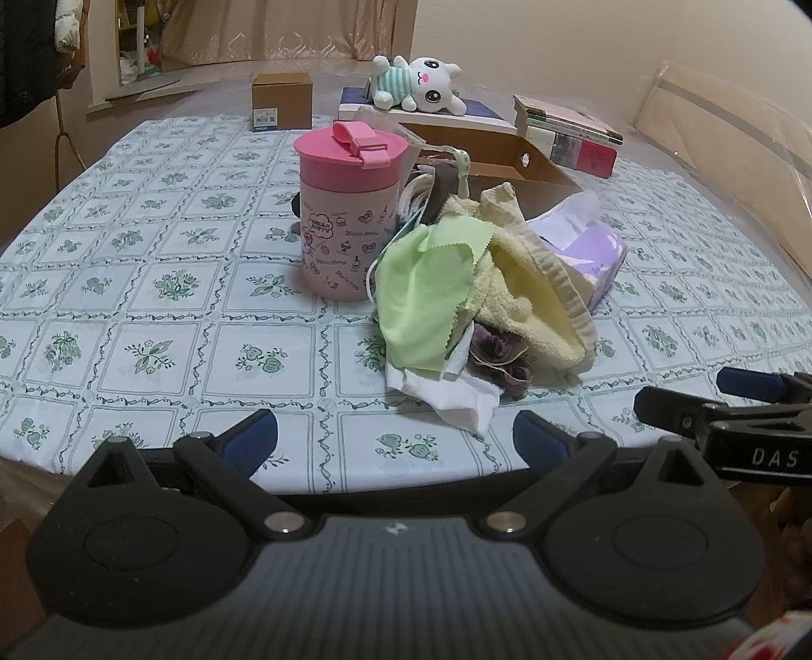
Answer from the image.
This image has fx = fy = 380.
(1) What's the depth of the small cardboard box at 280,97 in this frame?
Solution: 61.4cm.
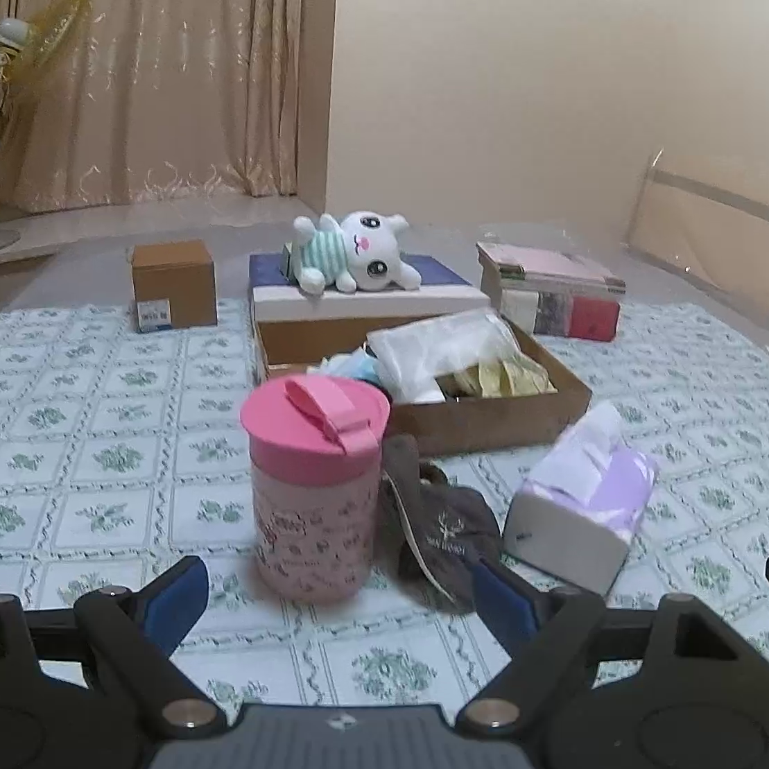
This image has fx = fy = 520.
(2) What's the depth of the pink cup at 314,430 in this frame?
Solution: 29.2cm.
